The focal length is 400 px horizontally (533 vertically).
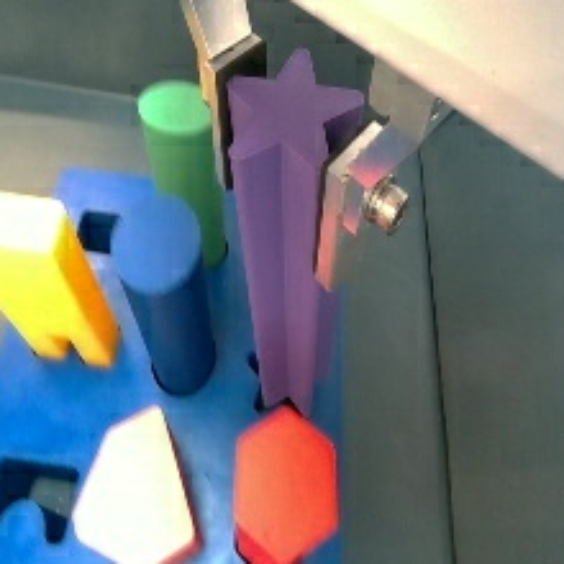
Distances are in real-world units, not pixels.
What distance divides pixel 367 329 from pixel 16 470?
10.46 inches

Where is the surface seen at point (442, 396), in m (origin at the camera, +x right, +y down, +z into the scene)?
(0.126, 0.067, 0.317)

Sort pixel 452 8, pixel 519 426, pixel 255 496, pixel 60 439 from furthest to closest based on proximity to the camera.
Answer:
1. pixel 519 426
2. pixel 60 439
3. pixel 255 496
4. pixel 452 8

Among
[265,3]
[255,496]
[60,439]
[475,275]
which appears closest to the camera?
[255,496]

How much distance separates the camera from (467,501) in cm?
27.7

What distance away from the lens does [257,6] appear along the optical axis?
36.5 cm

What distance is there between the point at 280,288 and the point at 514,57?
100 millimetres

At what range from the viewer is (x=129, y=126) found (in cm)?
40.8

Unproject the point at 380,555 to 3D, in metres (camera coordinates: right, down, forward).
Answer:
(0.068, 0.141, 0.274)

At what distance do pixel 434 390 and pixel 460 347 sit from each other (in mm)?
33

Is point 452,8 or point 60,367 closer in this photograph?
point 452,8

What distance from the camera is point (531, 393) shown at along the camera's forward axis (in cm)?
27.2

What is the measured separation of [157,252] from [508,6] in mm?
147

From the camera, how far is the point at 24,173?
37.4 cm

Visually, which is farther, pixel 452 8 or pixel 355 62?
pixel 355 62

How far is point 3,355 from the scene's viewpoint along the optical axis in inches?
9.98

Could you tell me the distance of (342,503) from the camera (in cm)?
28.6

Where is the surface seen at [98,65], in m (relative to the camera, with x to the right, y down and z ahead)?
(-0.191, -0.169, 0.408)

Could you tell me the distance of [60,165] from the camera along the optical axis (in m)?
0.381

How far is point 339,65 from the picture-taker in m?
0.389

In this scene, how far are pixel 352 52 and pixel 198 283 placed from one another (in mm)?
273

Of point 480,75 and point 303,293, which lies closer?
point 480,75

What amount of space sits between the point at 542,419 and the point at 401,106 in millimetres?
237
